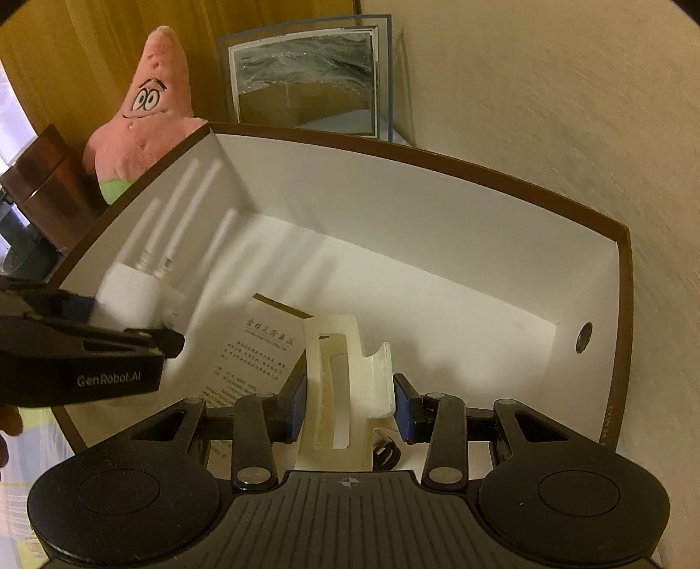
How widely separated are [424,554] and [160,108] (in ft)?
1.39

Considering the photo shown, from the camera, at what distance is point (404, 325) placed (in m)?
0.25

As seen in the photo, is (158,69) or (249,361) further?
(158,69)

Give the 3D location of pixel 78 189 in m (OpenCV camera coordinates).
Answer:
(-0.356, -0.151, 0.308)

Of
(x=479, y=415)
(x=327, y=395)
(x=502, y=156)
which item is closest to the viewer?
(x=479, y=415)

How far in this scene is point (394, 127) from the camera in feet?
1.33

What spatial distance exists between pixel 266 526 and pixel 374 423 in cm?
8.9

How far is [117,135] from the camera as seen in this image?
0.27 m

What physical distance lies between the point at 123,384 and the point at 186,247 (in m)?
0.20

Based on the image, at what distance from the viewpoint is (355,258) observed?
0.29 meters

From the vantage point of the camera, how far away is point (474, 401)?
210mm

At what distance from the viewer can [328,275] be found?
281mm

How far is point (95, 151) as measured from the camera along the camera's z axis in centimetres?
29.7

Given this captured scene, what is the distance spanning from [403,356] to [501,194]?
5.13 inches

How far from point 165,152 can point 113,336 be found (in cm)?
26.1

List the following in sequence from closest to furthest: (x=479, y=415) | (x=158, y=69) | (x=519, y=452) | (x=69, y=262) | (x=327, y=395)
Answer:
(x=519, y=452) < (x=479, y=415) < (x=327, y=395) < (x=69, y=262) < (x=158, y=69)

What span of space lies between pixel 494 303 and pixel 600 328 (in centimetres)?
11.0

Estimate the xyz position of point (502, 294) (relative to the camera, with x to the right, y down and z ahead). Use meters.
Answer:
(0.121, -0.007, 0.238)

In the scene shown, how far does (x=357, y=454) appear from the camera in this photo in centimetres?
11.9

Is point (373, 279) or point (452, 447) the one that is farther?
point (373, 279)

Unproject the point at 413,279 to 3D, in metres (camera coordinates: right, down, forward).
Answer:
(0.055, -0.019, 0.268)

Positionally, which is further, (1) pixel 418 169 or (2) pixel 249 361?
(2) pixel 249 361

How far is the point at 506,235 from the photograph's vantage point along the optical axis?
18.8 centimetres
